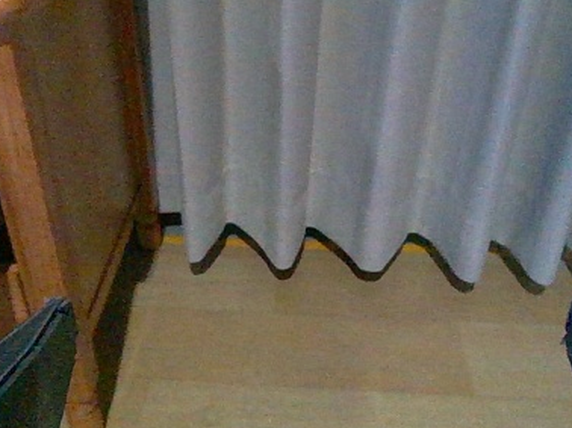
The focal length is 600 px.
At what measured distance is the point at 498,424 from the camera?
0.73m

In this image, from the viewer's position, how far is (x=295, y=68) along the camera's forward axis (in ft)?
2.46

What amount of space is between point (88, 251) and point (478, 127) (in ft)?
1.70

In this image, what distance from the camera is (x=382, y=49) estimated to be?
757mm

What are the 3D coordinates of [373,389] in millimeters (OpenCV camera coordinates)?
(108, 218, 764)

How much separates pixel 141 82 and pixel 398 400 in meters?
0.52

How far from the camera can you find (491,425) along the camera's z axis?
2.386ft

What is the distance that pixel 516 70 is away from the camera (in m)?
0.72

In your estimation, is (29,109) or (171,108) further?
(171,108)

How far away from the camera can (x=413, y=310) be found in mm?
885

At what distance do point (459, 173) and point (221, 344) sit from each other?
16.05 inches

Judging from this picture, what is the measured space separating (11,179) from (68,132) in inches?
3.22

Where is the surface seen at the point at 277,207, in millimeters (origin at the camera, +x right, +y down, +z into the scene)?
(-12, -9, 872)

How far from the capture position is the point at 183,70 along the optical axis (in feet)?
2.44

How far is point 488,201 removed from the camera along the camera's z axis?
0.83 metres

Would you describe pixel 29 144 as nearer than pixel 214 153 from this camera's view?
Yes

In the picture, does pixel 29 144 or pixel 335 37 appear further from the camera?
pixel 335 37

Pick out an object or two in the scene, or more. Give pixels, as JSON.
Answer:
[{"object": "nightstand", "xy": [70, 89]}]
